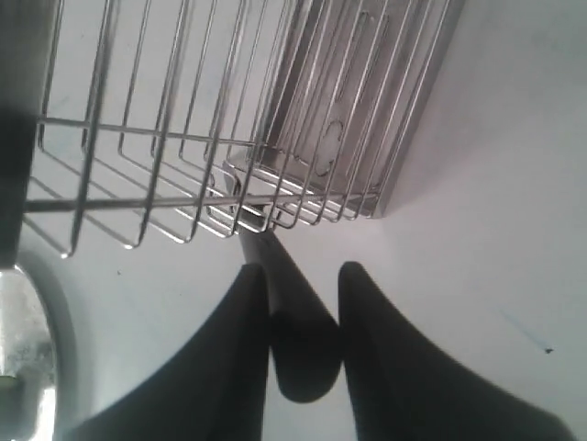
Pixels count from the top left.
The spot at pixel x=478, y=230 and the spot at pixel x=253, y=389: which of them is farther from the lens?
spot at pixel x=478, y=230
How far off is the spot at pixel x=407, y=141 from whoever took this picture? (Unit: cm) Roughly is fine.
27
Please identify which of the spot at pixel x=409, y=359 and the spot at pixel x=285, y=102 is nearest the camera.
spot at pixel x=409, y=359
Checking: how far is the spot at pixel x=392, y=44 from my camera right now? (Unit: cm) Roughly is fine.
28
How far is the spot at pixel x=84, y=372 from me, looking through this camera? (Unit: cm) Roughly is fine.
39
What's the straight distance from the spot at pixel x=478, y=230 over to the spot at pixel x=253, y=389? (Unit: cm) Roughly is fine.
20
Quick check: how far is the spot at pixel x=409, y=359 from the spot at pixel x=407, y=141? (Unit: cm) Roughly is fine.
21
